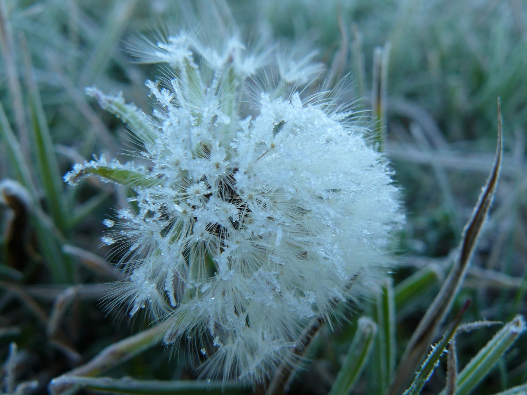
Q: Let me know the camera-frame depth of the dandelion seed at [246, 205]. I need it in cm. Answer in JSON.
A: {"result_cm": 7}
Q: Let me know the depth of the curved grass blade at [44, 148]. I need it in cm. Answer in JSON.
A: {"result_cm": 9}
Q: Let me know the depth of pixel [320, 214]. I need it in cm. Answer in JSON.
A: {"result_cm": 6}
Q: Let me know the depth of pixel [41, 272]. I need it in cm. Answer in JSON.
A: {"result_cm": 10}
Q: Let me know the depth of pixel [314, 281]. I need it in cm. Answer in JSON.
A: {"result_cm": 7}
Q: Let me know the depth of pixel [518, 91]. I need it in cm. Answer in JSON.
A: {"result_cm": 13}
